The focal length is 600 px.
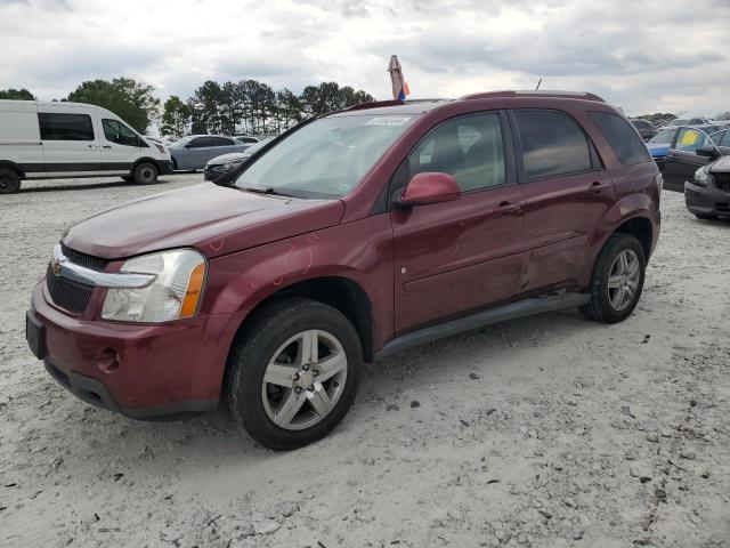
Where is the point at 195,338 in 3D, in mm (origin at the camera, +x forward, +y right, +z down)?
(2584, -732, 279)

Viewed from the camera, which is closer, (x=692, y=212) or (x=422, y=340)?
(x=422, y=340)

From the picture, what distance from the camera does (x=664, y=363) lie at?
393 centimetres

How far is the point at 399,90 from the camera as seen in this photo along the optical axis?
32.8 ft

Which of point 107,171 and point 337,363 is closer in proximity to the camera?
point 337,363

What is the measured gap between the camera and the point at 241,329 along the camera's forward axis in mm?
2803

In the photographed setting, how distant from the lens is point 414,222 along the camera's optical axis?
3.25 m

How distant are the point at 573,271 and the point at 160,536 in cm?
310

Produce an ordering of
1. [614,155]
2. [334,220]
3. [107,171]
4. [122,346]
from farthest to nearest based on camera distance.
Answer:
[107,171]
[614,155]
[334,220]
[122,346]

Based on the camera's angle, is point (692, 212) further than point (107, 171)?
No

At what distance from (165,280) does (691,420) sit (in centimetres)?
277

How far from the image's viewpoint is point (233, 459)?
294 centimetres

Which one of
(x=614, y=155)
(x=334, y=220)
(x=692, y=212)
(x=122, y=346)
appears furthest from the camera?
(x=692, y=212)

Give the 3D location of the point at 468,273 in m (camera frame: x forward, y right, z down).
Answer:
(3.52, 0.61, 0.00)

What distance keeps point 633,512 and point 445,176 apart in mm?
1764

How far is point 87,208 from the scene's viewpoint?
1169 centimetres

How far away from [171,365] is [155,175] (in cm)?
1580

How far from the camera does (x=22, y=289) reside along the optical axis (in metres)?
5.85

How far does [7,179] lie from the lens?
14.7m

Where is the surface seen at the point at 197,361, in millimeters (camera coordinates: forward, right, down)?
(2613, -731, 382)

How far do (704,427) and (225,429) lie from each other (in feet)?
8.26

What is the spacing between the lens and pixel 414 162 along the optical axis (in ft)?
11.0

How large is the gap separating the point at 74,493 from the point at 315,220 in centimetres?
166
